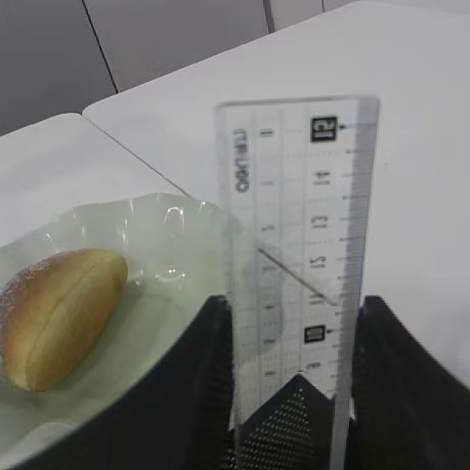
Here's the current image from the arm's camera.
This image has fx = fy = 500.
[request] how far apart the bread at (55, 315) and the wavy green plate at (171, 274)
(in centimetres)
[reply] It comes to 10.1 centimetres.
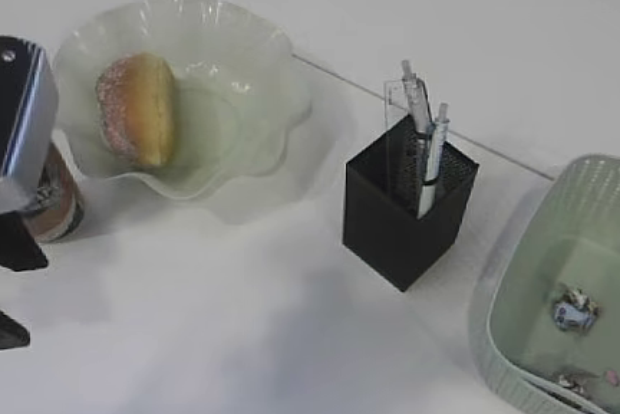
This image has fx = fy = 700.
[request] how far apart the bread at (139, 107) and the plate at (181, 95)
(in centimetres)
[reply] It comes to 9.0 centimetres.
